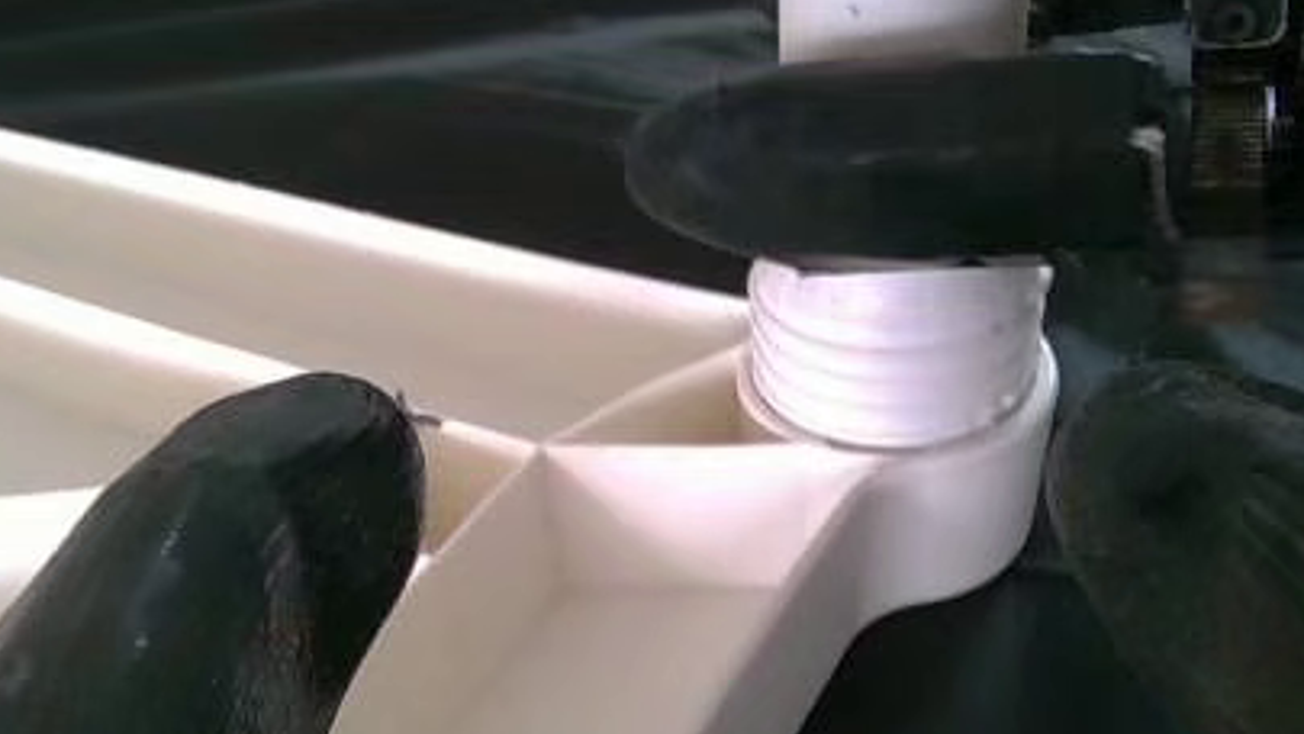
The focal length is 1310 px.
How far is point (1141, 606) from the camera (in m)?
0.09
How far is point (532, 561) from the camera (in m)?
0.22
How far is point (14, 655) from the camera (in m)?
0.06
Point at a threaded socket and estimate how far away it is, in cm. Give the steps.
Location: (896, 342)
Opposite edges: (745, 353), (1041, 356)
Apparent size = sqrt((1041 - 745)^2 + (356 - 353)^2) = 296 px
Real size ≈ 4.8 cm
Depth = focal length * real size / apparent size = 1310 * 4.8 / 296 = 21.2 cm
